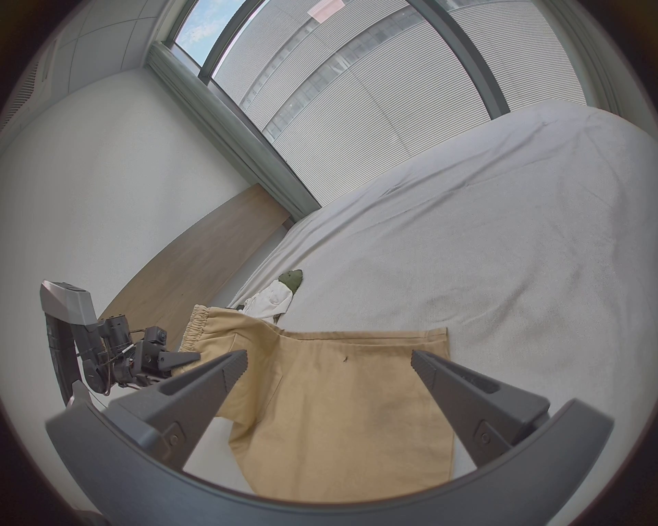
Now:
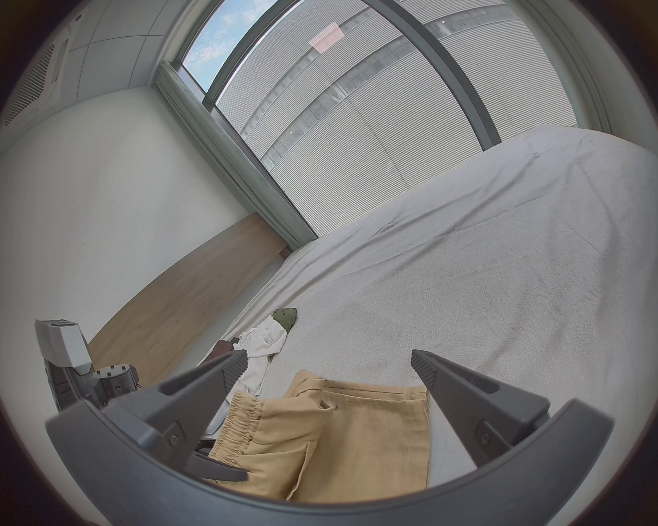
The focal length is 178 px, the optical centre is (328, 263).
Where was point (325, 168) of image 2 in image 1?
[328, 135]
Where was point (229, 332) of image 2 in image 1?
[234, 300]
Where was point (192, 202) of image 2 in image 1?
[192, 176]
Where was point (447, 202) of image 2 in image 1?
[455, 163]
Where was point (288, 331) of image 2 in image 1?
[294, 292]
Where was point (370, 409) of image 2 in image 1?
[384, 356]
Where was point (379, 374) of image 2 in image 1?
[392, 321]
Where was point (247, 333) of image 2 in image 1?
[252, 298]
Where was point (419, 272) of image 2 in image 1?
[429, 224]
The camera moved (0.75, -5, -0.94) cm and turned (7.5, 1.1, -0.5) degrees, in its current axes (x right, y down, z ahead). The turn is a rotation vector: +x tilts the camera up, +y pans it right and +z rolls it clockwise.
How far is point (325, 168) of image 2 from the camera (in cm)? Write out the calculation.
Same point in image 1: (328, 135)
Lens distortion: too large to triangulate
Depth ≈ 112.5 cm
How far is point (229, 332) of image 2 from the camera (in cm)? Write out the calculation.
Same point in image 1: (234, 300)
Lens distortion: too large to triangulate
Depth ≈ 82.0 cm
